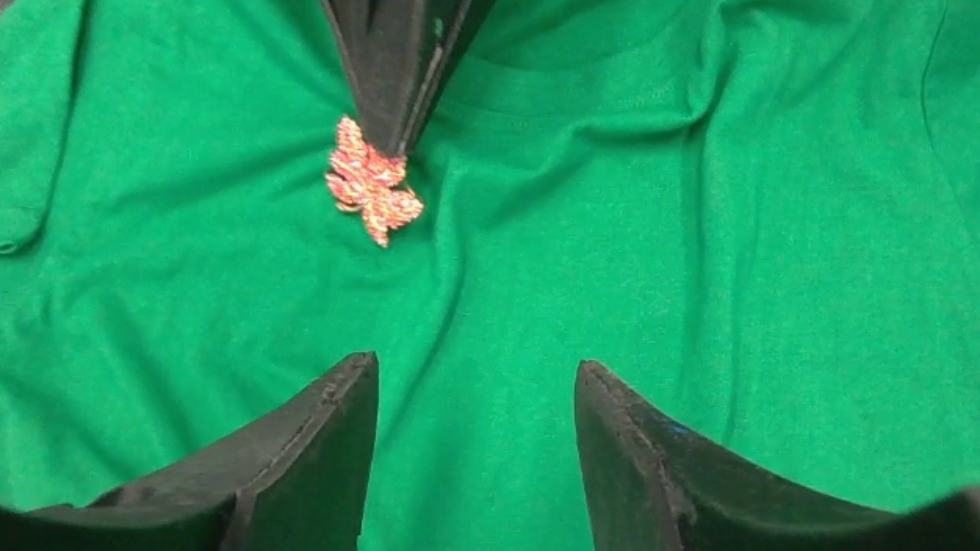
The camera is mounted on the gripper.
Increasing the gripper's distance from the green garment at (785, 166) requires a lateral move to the left.
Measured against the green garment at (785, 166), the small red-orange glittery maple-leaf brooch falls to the left in the image.
